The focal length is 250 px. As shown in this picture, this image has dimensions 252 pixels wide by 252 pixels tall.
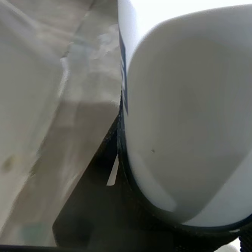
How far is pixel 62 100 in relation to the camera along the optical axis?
294 millimetres

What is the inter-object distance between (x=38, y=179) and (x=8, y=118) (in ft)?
0.262

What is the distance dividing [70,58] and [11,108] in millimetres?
117

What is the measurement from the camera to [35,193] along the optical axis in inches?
10.41

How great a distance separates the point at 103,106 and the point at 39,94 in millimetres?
70

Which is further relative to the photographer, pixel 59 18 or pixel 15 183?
pixel 59 18

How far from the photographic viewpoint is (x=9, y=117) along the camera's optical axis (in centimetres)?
22.0

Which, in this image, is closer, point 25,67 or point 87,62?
point 25,67

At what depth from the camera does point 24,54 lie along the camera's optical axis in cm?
22.1

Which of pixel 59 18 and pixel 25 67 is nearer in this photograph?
pixel 25 67

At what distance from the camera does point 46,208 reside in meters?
0.260

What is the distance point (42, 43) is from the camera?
0.316m

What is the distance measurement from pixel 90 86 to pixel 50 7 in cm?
12.2

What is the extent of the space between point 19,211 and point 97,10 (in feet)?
0.845

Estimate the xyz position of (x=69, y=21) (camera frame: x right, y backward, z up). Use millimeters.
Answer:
(-71, -325, 134)

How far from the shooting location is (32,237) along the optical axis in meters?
0.252

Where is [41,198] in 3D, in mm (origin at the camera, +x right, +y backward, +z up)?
(-85, -263, -74)

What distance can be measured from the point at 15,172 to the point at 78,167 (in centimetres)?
6.0

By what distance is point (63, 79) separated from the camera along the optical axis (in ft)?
0.979

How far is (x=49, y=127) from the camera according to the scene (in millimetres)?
284

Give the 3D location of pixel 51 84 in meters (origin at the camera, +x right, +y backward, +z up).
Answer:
(-0.079, -0.279, 0.046)
